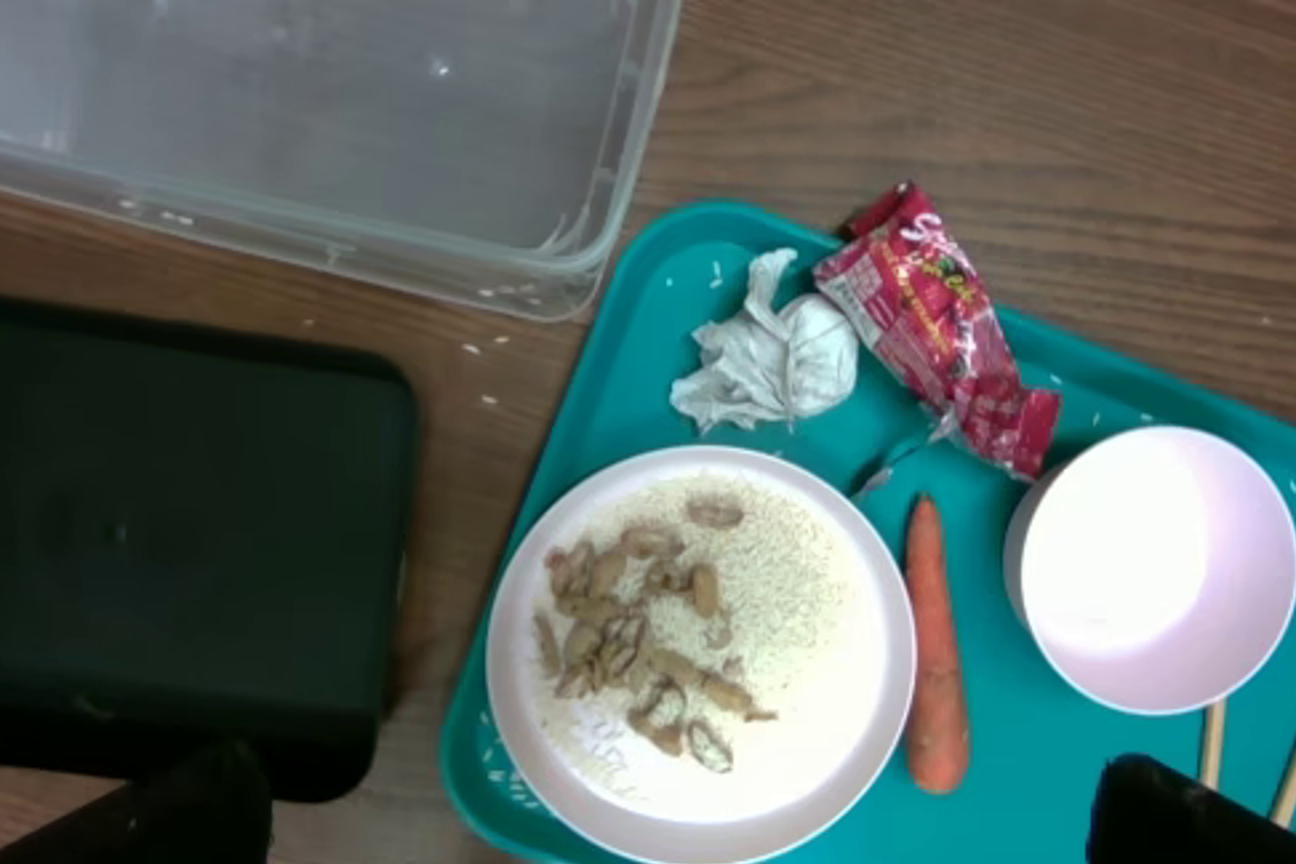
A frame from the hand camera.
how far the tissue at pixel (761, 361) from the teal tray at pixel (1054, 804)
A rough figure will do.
252 millimeters
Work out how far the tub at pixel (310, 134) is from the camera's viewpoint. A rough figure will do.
375 millimeters
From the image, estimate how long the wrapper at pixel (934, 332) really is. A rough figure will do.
134 millimeters
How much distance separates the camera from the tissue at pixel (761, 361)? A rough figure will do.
360 millimeters
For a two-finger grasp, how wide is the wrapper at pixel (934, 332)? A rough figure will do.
53 millimeters
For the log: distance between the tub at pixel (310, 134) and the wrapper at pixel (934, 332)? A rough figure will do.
282 millimeters
